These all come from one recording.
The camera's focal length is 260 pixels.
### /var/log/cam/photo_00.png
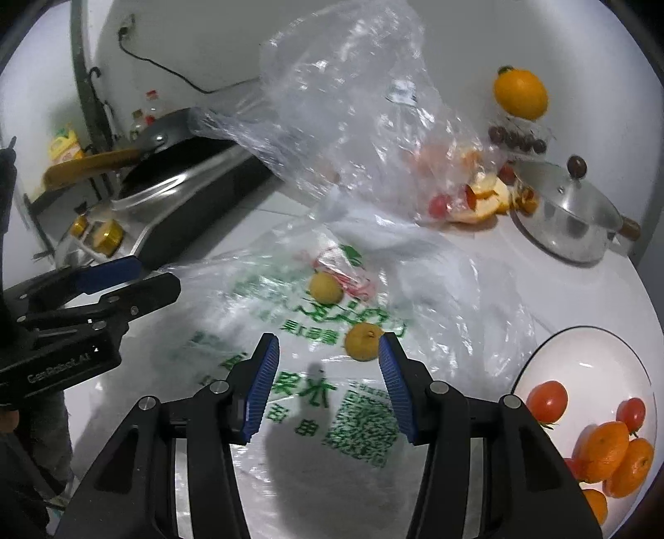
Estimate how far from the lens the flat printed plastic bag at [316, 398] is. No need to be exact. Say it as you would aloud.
fifteen centimetres
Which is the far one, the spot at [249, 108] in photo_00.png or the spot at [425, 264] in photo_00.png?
the spot at [249, 108] in photo_00.png
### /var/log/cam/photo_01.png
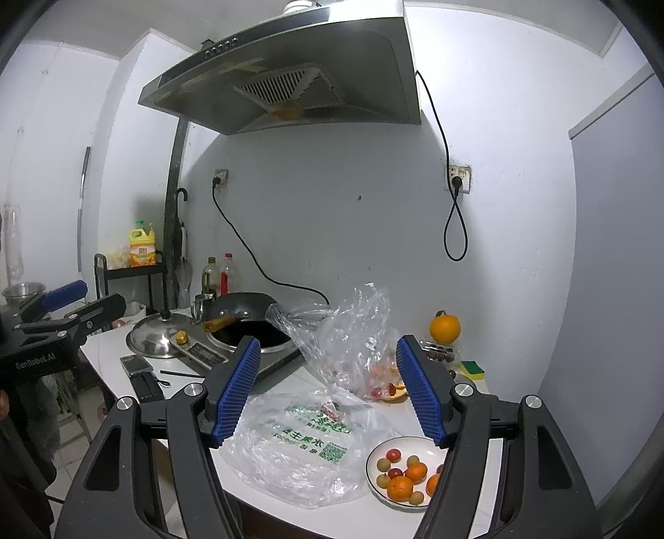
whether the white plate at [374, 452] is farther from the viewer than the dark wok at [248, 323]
no
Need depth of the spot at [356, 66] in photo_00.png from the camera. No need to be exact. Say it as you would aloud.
nineteen centimetres
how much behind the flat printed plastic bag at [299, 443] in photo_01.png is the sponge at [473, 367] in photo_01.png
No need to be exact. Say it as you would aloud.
thirty centimetres
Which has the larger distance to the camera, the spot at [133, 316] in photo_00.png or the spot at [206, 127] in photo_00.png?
the spot at [206, 127] in photo_00.png
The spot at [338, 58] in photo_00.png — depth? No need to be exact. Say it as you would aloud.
eighteen centimetres
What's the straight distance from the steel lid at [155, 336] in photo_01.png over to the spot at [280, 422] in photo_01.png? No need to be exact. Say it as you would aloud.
fifty-three centimetres
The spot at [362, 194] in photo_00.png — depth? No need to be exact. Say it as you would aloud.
twenty-four centimetres
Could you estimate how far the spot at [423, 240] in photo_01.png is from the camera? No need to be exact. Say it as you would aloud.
eighty centimetres
